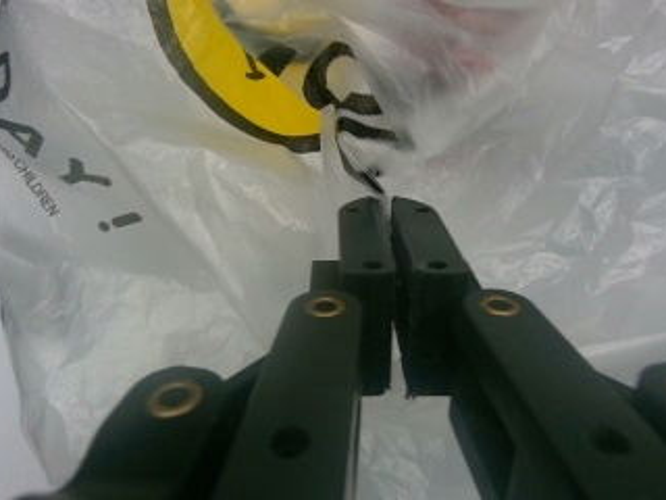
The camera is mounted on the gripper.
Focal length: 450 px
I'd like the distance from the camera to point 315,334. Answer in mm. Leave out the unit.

72

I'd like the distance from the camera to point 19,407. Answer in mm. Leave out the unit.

176

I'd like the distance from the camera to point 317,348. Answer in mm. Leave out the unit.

68

